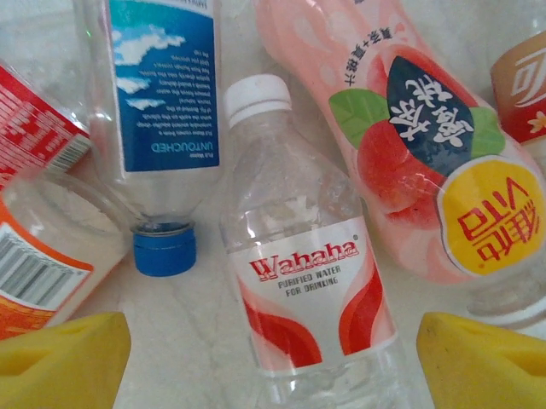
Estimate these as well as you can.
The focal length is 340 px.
What's the fingertip-to-target distance if the target is the blue-capped bottle seen at 152,57?
0.106 metres
Sideways, where's the orange label seen at 40,277 compared to the fingertips?
left: 0.091 metres
How big is the gap between the gripper tips and the pink bottle seen at 452,189?
0.079 metres
How much more must the gripper move forward for its fingers to be level with the orange label seen at 40,277?
0.036 metres
